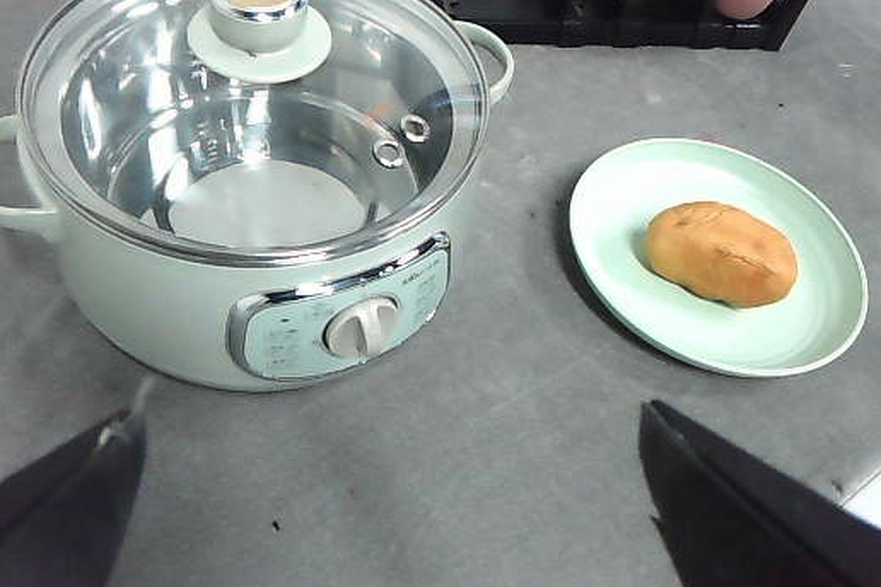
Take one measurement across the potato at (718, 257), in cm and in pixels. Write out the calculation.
Physical span ≈ 6.2 cm
Endpoints: (700, 296), (742, 211)
Span in pixels = √((742 − 700)² + (296 − 211)²) = 95 px
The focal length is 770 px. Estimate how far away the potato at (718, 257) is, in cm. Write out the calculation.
Distance = focal length × physical span / span in pixels = 770 × 6.2 / 95 = 50.3 cm
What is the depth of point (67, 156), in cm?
37.1
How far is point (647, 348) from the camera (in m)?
0.502
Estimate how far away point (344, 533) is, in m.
0.406
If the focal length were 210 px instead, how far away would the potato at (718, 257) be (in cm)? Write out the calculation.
Distance = focal length × physical span / span in pixels = 210 × 6.2 / 95 = 13.7 cm
